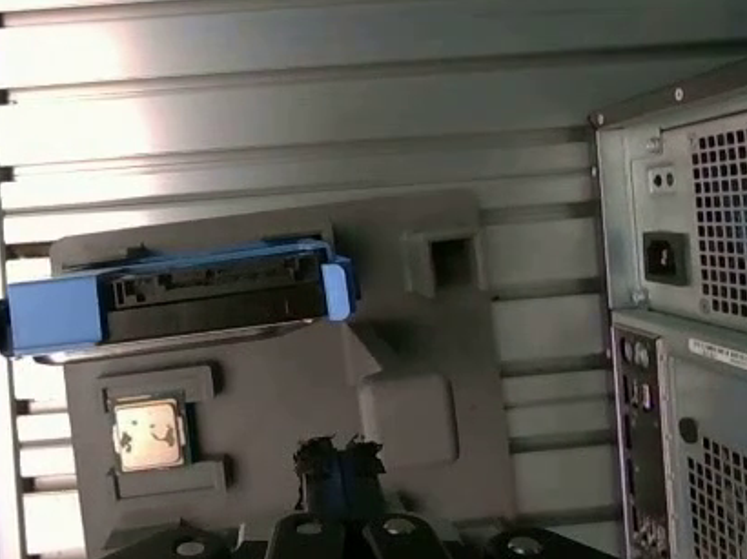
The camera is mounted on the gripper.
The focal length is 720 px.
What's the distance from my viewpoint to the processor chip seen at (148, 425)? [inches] 13.7 in
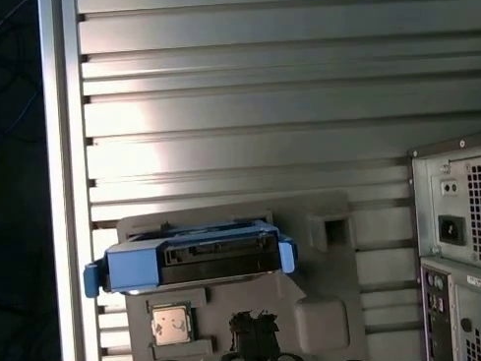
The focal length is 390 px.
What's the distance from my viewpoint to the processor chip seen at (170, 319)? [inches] 13.6 in
